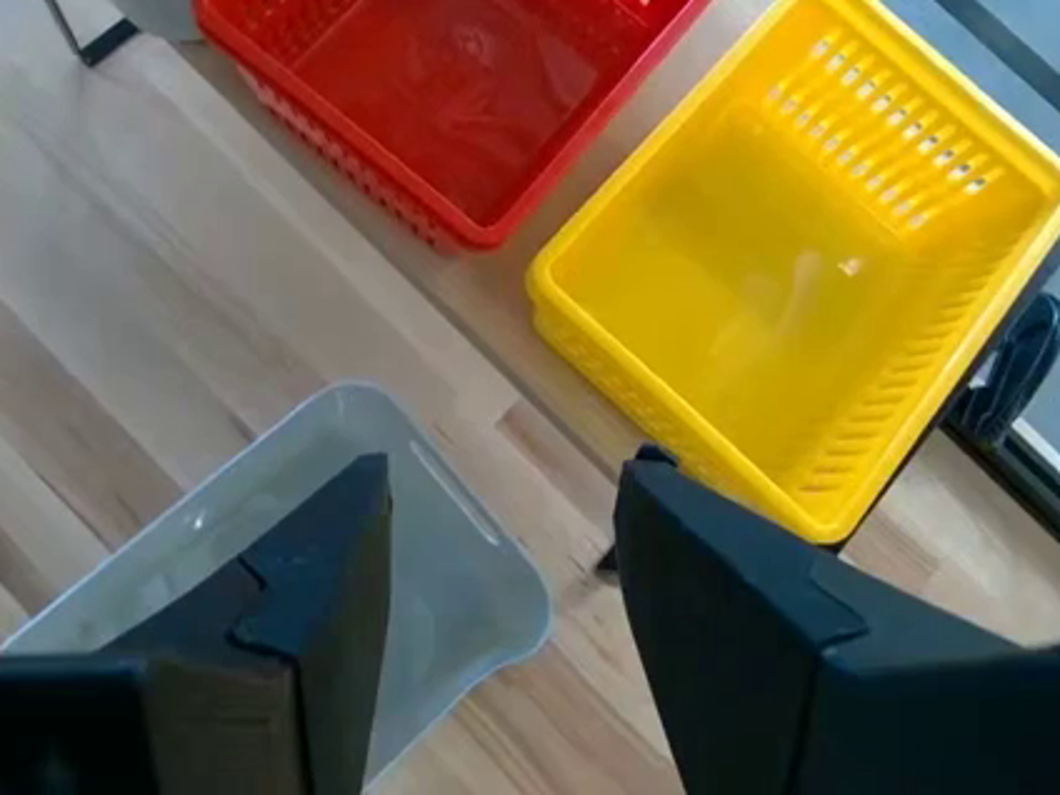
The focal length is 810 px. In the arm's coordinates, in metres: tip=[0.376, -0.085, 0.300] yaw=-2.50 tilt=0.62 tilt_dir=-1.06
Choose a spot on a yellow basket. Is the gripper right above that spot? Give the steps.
Yellow basket: pixel (776, 283)
Where the gripper would land: (393, 539)
Offset right in the image ~ 0.134 m
Offset up in the image ~ 0.089 m
Image right, in the arm's axes = (cos(yaw), sin(yaw)) = (cos(-2.50), sin(-2.50)) = (-0.801, -0.598)
Image up, in the arm's axes = (-sin(yaw), cos(yaw)) = (0.598, -0.801)
Move = offset right * image right + offset up * image up = 0.134 * (-0.801, -0.598) + 0.089 * (0.598, -0.801) = (-0.054, -0.151) m
Goal = tip + move = (0.376, -0.085) + (-0.054, -0.151) = (0.322, -0.236) m
Length of the move = sqrt((-0.054)**2 + (-0.151)**2) = 0.160 m
Lined up (within 0.02 m)? 0.160 >= 0.02, so no
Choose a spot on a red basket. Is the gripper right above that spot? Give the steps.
Red basket: pixel (443, 23)
Where the gripper would land: (393, 539)
Offset right in the image ~ 0.013 m
Offset up in the image ~ 0.211 m
Image right, in the arm's axes = (cos(yaw), sin(yaw)) = (cos(-2.50), sin(-2.50)) = (-0.801, -0.598)
Image up, in the arm's axes = (-sin(yaw), cos(yaw)) = (0.598, -0.801)
Move = offset right * image right + offset up * image up = 0.013 * (-0.801, -0.598) + 0.211 * (0.598, -0.801) = (0.116, -0.177) m
Goal = tip + move = (0.376, -0.085) + (0.116, -0.177) = (0.492, -0.262) m
Length of the move = sqrt(0.116**2 + (-0.177)**2) = 0.212 m
Lined up (within 0.02 m)? 0.212 >= 0.02, so no
